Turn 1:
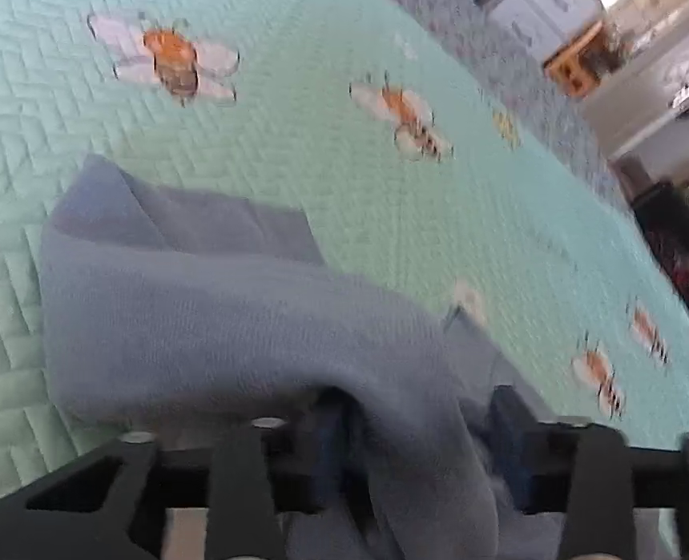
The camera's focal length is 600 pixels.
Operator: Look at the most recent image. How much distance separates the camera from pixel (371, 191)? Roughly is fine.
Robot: 0.52 m
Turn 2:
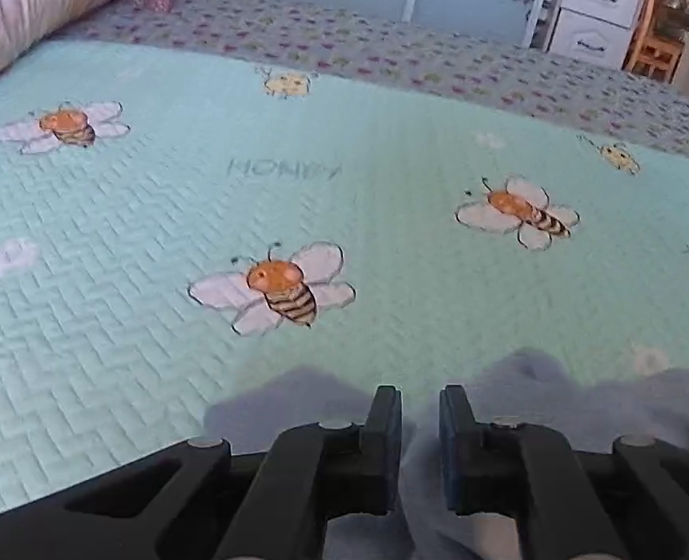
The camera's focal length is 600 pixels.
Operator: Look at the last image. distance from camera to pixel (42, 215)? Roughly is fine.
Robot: 0.50 m
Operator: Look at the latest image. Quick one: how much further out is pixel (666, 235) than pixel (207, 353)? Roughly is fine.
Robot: 0.28 m
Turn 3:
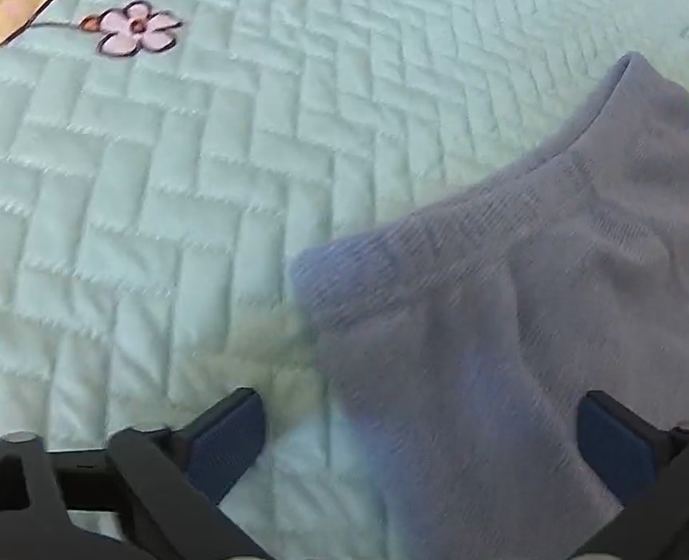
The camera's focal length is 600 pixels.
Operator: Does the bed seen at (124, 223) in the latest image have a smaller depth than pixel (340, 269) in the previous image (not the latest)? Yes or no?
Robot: yes
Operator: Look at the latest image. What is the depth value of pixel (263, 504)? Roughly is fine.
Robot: 0.14 m
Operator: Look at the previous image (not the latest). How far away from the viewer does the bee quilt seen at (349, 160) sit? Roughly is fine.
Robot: 0.70 m
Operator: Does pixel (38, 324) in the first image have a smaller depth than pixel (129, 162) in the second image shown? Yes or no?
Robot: yes
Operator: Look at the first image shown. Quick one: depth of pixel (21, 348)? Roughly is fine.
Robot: 0.23 m
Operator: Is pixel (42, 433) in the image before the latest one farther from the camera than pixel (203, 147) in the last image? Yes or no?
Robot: yes
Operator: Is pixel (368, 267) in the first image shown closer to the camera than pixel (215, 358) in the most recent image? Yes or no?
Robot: no
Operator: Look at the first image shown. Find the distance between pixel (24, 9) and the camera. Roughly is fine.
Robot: 0.33 m
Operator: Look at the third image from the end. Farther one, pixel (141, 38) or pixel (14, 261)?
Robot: pixel (141, 38)
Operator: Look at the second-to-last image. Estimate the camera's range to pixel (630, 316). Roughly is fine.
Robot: 0.53 m
